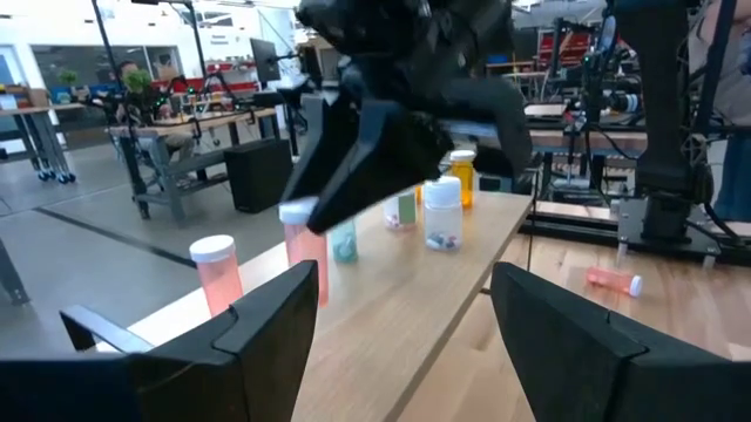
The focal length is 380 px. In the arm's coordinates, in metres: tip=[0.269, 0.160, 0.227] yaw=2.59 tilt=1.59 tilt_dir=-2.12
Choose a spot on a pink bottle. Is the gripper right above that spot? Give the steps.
Pink bottle: at (212, 250)
Going straight down, the gripper lands: below the picture
Gap right in the picture ≈ -0.115 m
Gap up in the picture ≈ 0.115 m
Picture right, in the arm's axes = (cos(yaw), sin(yaw)) = (cos(2.59), sin(2.59)) = (-0.852, 0.524)
Picture up, in the arm's axes = (-sin(yaw), cos(yaw)) = (-0.524, -0.852)
Move = gap right * picture right + gap up * picture up = -0.115 * (-0.852, 0.524) + 0.115 * (-0.524, -0.852) = (0.038, -0.158) m
Goal = tip + move = (0.269, 0.160) + (0.038, -0.158) = (0.307, 0.002) m
Length of the move = sqrt(0.038^2 + (-0.158)^2) = 0.163 m
Lined up (within 0.02 m)? 0.163 >= 0.02, so no
